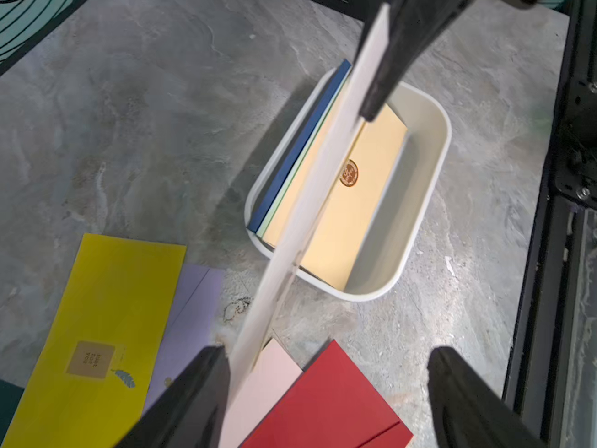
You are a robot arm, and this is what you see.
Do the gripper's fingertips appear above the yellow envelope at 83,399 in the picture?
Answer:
Yes.
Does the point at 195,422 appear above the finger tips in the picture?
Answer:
No.
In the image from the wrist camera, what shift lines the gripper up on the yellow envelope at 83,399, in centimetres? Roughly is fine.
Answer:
Left: 22cm and down: 20cm.
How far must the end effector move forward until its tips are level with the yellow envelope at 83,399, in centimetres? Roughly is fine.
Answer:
Roughly 11cm.
